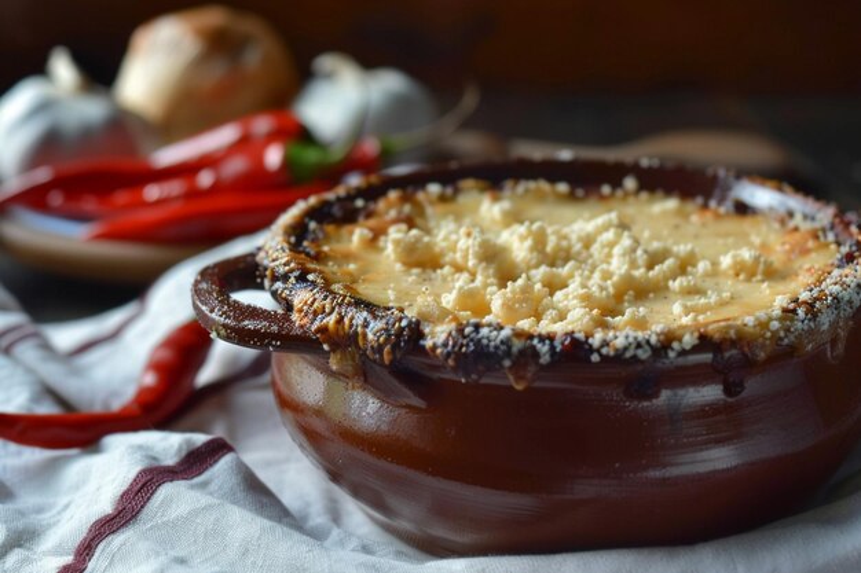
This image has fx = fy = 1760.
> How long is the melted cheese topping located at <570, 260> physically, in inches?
The longest visible dimension of the melted cheese topping located at <570, 260> is 5.0 inches.
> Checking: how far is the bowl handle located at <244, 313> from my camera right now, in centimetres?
The range from the camera to the bowl handle located at <244, 313> is 41.1 centimetres.
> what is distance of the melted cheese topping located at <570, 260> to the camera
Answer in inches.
Seen from the camera, the melted cheese topping located at <570, 260> lies at a depth of 17.2 inches.
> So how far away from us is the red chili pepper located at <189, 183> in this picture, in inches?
The range from the camera to the red chili pepper located at <189, 183> is 25.9 inches.
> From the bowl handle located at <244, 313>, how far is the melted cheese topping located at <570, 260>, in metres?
The actual distance between the bowl handle located at <244, 313> and the melted cheese topping located at <570, 260> is close to 0.083 metres.
